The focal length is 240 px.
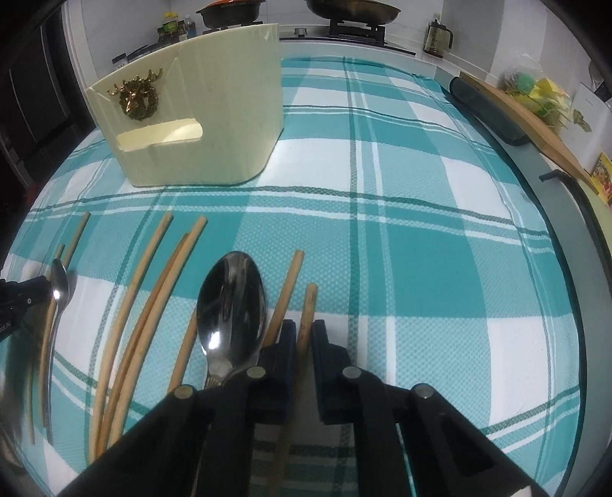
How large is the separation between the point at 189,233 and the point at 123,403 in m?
0.127

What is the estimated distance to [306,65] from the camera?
38.9 centimetres

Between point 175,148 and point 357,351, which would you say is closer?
point 357,351

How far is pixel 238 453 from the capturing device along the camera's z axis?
0.129ft

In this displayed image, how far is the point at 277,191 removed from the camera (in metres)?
0.176

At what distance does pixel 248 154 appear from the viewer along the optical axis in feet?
0.541

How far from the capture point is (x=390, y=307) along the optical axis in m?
0.129

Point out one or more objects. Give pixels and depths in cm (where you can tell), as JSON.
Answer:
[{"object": "dark pan", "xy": [352, 9]}, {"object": "lidded jug", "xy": [438, 38]}, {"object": "lidded pot", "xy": [229, 13]}, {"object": "gas hob", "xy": [355, 28]}, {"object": "wooden board", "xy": [536, 118]}, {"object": "teal-and-white checked cloth", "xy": [420, 229], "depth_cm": 15.8}]

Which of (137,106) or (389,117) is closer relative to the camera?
(137,106)

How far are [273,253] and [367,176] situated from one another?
10.7cm

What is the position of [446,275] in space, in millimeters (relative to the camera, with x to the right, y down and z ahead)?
(98, 8, 138)

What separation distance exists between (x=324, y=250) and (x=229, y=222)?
2.79 inches

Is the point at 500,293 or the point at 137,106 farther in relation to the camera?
the point at 500,293

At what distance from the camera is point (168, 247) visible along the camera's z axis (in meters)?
0.152

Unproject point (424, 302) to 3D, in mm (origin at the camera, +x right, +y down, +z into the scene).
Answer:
(75, 23, 130)

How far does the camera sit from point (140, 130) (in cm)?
13.0

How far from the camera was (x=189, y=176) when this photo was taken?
0.173m

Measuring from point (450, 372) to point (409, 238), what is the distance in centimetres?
9.4
